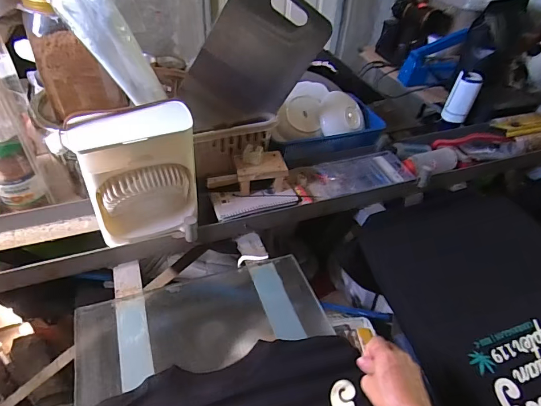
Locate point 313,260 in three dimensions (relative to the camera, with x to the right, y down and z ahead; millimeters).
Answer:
(168, 228, 1477)

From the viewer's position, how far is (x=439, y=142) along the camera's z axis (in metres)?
1.01

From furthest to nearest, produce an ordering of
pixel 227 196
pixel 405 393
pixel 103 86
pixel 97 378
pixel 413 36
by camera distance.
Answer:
pixel 413 36 → pixel 227 196 → pixel 103 86 → pixel 97 378 → pixel 405 393

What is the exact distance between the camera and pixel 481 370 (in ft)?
1.97

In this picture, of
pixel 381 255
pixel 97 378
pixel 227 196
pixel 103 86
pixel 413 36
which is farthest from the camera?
pixel 413 36

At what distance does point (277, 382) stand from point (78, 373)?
0.30 meters

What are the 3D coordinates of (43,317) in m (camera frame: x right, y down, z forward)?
(-0.708, 0.357, 1.116)

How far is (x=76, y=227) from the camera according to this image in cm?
77.7

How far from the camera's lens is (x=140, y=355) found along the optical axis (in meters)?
0.58

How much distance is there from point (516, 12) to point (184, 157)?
1147 millimetres

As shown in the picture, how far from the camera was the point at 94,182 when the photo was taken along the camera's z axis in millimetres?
618

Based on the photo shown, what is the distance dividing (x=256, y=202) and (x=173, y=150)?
0.23 meters

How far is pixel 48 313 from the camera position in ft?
3.64

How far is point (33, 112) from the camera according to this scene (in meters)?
0.71

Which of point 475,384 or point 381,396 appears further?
point 475,384

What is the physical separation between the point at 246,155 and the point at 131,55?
0.983ft

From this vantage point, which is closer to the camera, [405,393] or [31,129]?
[405,393]

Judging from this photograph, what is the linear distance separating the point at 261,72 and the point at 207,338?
31.74 inches

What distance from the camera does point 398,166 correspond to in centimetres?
93.7

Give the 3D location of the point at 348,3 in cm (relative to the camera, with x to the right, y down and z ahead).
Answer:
(45.6, -118.6, 223.9)

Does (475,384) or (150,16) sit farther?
(150,16)

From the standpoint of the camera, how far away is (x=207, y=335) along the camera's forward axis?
1161 millimetres

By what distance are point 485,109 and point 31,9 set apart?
3.675ft
